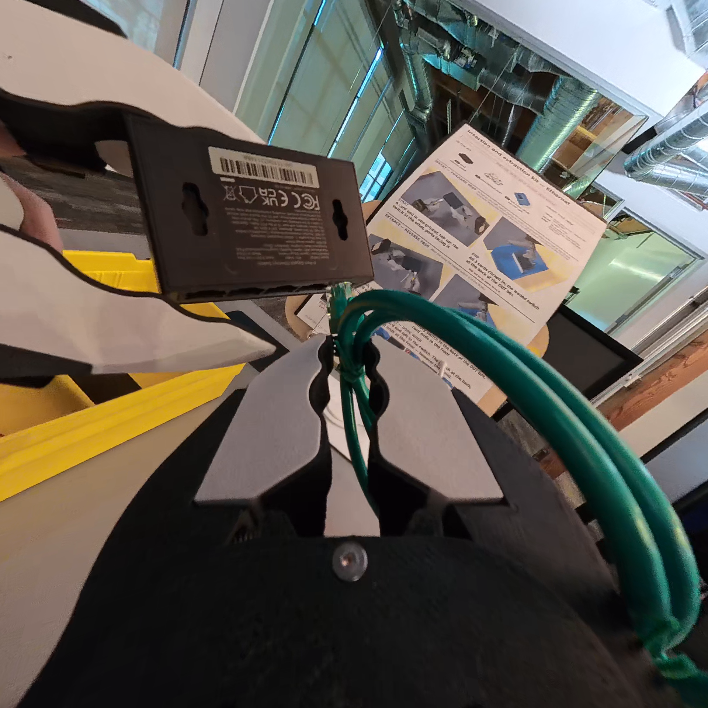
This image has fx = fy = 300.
**Question:** Work out how far the spot at pixel 624,228 is from the spot at pixel 702,328. (in inches) Round it. Write numbers in words.
**Answer:** One hundred thirteen inches.

**Question:** Work out how far the spot at pixel 702,328 is from the camera's viewpoint. (in inches) Round it. Write numbers in words.
**Answer:** Eighty-six inches.

**Question:** Can you tell how far the spot at pixel 648,90 is from the camera? (in inches) Round it. Write numbers in words.
**Answer:** Seventy-three inches.

**Question:** Give me the depth of the spot at pixel 624,228. (in inches) Round it. Write numbers in words.
**Answer:** One hundred sixty-six inches.

**Question:** How far into the scene is the spot at pixel 573,606, counting from the camera? (in inches) Round it. Write numbers in words.
**Answer:** Two inches.

**Question:** I want the one farther from the camera, the spot at pixel 22,65 or the spot at pixel 512,543.
**Answer:** The spot at pixel 22,65.

**Question:** The spot at pixel 22,65 and the spot at pixel 512,543: distance? (in inches) Round it. Write numbers in words.
**Answer:** Six inches.

**Question:** From where this photo was taken, how far away is the spot at pixel 428,564? (in inches) Round it. Write numbers in words.
**Answer:** Two inches.

